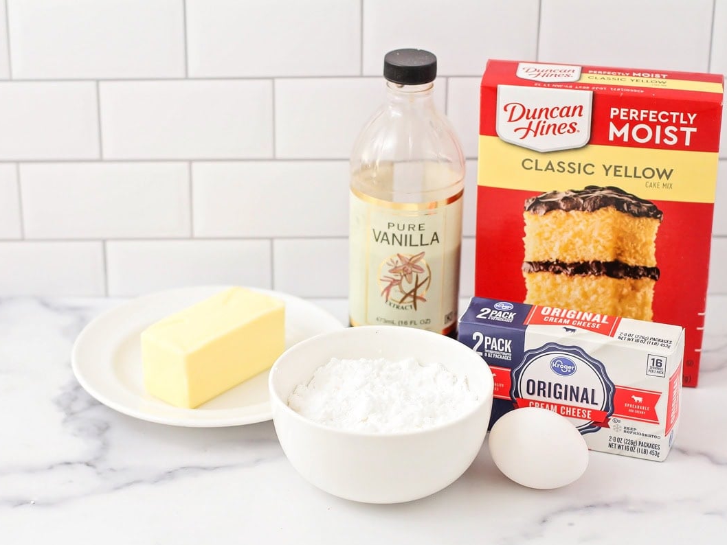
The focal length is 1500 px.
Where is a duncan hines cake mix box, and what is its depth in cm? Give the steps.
Location: (598, 191)
Edge pixels: (534, 62), (688, 384)
Span in the image = sqrt((688 - 534)^2 + (384 - 62)^2) = 357 px
Actual span: about 21.2 cm
Depth = focal length * actual span / span in the image = 1500 * 21.2 / 357 = 89.1 cm
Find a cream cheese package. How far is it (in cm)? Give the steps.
Location: (583, 371)
Edge pixels: (461, 322), (678, 409)
Span in the image = sqrt((678 - 461)^2 + (409 - 322)^2) = 234 px
Actual span: about 13.3 cm
Depth = focal length * actual span / span in the image = 1500 * 13.3 / 234 = 85.3 cm
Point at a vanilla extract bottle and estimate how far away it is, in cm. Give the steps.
Location: (405, 205)
Edge pixels: (403, 323), (410, 49)
Span in the image = sqrt((410 - 403)^2 + (323 - 49)^2) = 274 px
Actual span: about 16.6 cm
Depth = focal length * actual span / span in the image = 1500 * 16.6 / 274 = 90.9 cm
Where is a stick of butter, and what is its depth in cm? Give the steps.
Location: (212, 346)
Edge pixels: (145, 379), (284, 310)
Span in the image = sqrt((284 - 145)^2 + (379 - 310)^2) = 155 px
Actual span: about 9.2 cm
Depth = focal length * actual span / span in the image = 1500 * 9.2 / 155 = 89.0 cm
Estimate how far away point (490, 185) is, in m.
0.903
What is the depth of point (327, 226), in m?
1.021
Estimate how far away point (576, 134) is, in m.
0.880
